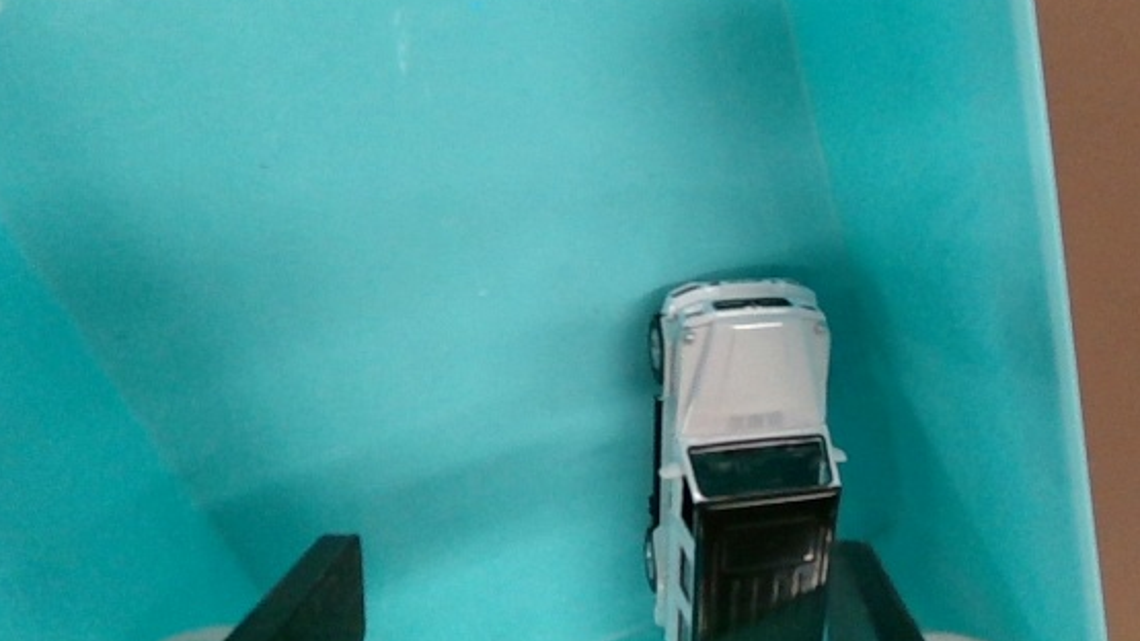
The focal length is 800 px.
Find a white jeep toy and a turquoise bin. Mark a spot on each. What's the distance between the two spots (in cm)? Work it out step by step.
White jeep toy: at (744, 485), depth ≈ 22.4 cm
Turquoise bin: at (448, 64), depth ≈ 21.7 cm
Offset in the image plane ≈ 14.3 cm
Depth offset = 22.4 − 21.7 = 0.7 cm
Straight-line distance = √(offset in the image plane² + depth offset²) = √(14.3² + 0.7²) = 14.3 cm
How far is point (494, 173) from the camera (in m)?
0.229
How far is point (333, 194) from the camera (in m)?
0.223
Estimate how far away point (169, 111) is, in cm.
20.8
